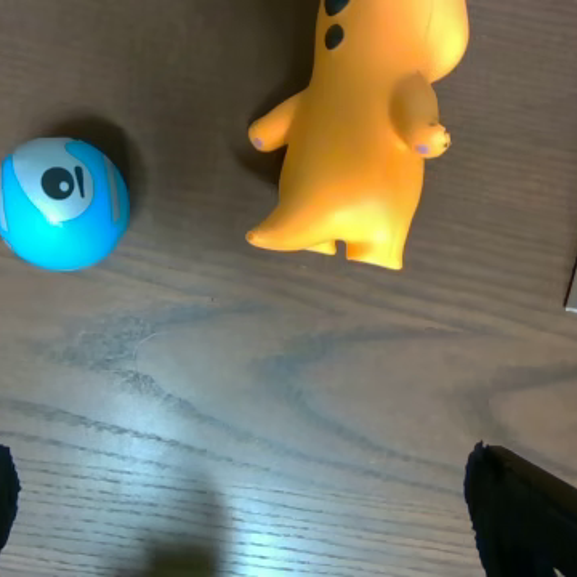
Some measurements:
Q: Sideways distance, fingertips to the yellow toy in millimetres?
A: right: 49
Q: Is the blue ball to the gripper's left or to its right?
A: left
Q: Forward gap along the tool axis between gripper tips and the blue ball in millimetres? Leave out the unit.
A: 132
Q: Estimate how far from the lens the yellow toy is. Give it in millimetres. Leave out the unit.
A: 209
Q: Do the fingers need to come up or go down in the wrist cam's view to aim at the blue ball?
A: up
